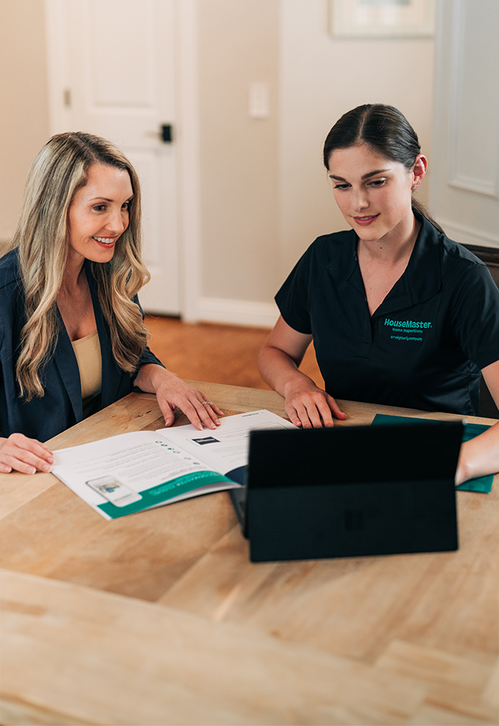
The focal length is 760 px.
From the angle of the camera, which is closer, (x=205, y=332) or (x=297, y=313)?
(x=297, y=313)

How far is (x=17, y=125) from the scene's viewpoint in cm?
455

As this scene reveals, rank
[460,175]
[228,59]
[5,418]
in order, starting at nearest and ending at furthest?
[5,418]
[460,175]
[228,59]

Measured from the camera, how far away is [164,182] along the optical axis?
4422 millimetres

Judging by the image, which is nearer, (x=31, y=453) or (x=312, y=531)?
(x=312, y=531)

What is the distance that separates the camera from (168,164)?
4.39 meters

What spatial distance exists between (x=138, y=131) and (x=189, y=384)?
10.1ft

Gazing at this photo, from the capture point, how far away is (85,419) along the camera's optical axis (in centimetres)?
149

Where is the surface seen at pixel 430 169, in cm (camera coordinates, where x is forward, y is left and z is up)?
(299, -71, 76)

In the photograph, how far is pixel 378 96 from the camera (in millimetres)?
3906

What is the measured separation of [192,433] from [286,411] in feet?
0.68

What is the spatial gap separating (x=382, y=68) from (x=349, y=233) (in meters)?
2.44

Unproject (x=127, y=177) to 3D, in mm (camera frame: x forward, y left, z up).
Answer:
(1660, 267, 407)

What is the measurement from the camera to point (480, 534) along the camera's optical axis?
1083mm

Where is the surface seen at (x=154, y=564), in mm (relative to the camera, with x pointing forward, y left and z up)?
(1008, 126, -268)

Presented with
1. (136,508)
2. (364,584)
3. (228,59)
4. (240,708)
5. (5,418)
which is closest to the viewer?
(240,708)

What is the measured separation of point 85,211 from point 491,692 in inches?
47.7

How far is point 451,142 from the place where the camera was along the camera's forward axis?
103 inches

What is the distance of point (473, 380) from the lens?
5.68 feet

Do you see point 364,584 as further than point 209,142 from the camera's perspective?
No

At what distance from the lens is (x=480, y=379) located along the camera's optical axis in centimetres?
182

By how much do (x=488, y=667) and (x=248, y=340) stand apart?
3.54 m

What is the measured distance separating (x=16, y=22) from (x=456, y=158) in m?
2.98
